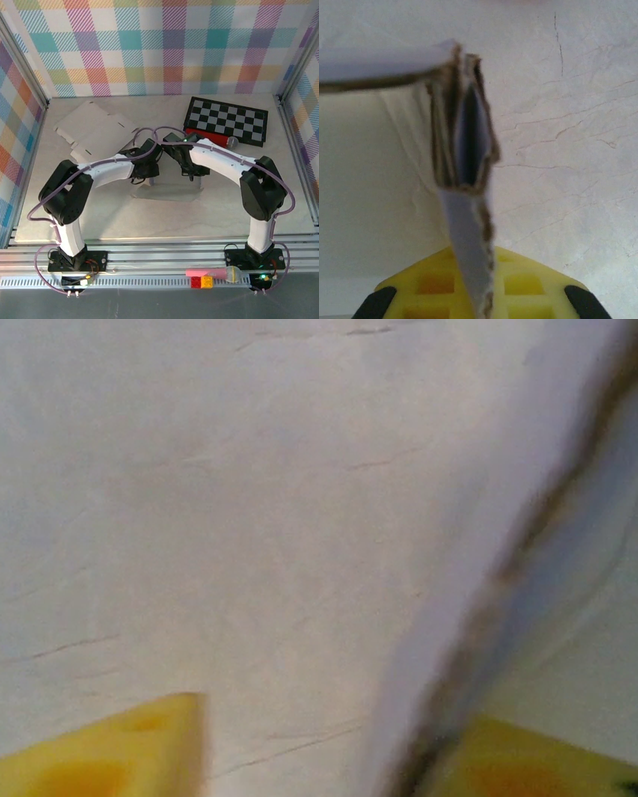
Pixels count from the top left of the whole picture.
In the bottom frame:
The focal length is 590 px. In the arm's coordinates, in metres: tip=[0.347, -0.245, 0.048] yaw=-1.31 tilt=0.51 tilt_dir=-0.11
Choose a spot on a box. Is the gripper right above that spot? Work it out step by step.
Box: pixel (540, 501)
Spot straight below the gripper: (264, 679)
Gap right in the image ≈ 0.056 m
Gap up in the image ≈ 0.035 m
Image right, in the arm's axes = (cos(yaw), sin(yaw)) = (cos(-1.31), sin(-1.31)) = (0.258, -0.966)
Image up, in the arm's axes = (-sin(yaw), cos(yaw)) = (0.966, 0.258)
Move = gap right × image right + gap up × image up = 0.056 × (0.258, -0.966) + 0.035 × (0.966, 0.258) = (0.048, -0.045) m
Goal = tip + move = (0.347, -0.245) + (0.048, -0.045) = (0.395, -0.290) m
Distance to move = √(0.048² + (-0.045)²) = 0.066 m
Lined up (within 0.02 m)? 0.066 ≥ 0.02, so no
